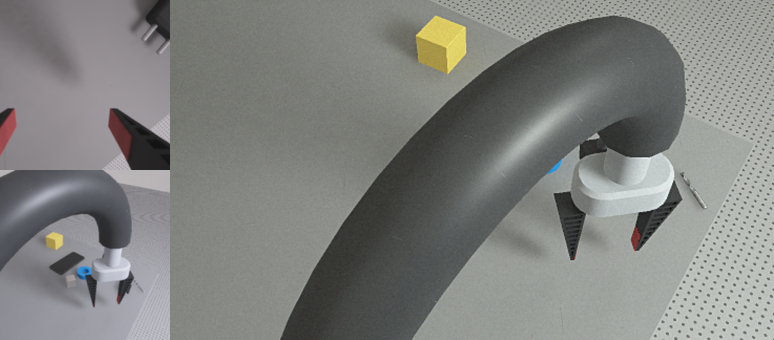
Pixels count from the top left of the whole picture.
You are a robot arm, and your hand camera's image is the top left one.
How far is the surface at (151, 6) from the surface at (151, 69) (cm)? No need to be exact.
6 cm
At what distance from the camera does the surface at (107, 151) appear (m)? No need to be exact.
0.17 m
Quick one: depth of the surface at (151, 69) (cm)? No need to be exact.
15 cm
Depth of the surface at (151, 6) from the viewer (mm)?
132 mm
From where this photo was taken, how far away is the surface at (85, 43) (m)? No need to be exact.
0.13 m
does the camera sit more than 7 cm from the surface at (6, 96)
Yes
